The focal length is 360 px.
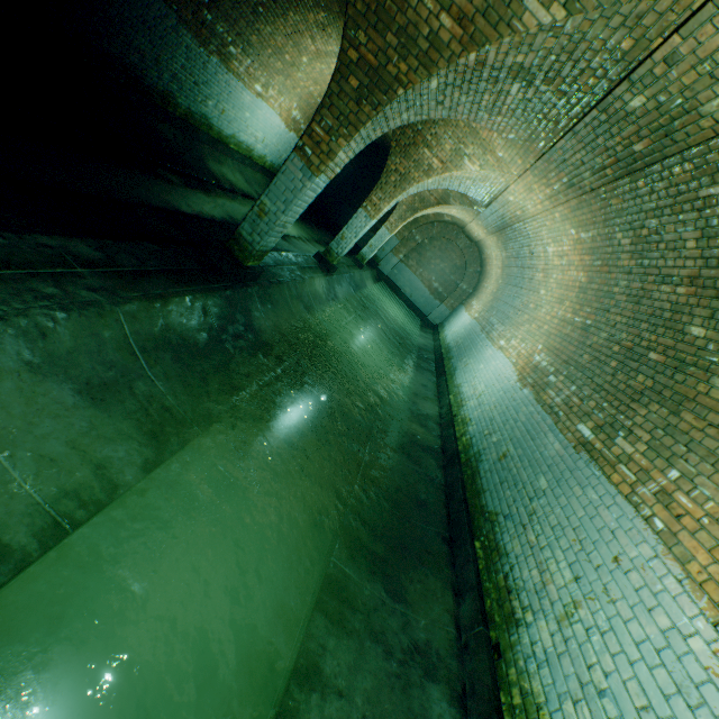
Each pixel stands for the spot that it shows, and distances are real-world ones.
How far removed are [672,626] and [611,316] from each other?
3.97 m

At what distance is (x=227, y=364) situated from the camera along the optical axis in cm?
419

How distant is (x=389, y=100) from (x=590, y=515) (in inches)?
192

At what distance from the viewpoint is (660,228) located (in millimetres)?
4074

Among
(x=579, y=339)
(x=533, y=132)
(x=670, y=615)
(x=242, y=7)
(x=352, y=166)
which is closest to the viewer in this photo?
(x=670, y=615)

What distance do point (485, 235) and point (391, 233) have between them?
3.56 m

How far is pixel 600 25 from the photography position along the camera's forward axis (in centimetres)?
286

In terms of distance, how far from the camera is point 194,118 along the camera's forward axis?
923cm

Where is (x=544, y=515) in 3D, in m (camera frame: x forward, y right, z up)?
(3.82, 1.96, -1.65)

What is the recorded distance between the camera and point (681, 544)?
2.61 meters

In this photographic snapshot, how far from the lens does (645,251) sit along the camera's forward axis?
4418 mm

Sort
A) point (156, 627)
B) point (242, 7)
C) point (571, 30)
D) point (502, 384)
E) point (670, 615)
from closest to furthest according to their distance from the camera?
1. point (156, 627)
2. point (670, 615)
3. point (571, 30)
4. point (502, 384)
5. point (242, 7)

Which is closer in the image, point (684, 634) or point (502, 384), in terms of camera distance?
point (684, 634)

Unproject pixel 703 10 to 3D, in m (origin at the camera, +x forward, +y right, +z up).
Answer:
(2.22, 2.13, 2.15)

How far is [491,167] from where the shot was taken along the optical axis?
291 inches

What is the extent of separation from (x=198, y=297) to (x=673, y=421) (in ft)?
16.5

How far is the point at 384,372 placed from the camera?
902 centimetres

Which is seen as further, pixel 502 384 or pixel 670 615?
pixel 502 384

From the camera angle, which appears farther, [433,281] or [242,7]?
[433,281]

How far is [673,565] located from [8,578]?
4.05 meters

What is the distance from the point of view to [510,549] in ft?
12.5

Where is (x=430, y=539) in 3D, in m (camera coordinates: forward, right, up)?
(4.33, 0.86, -2.17)

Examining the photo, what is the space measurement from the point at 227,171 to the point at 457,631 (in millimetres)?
12054
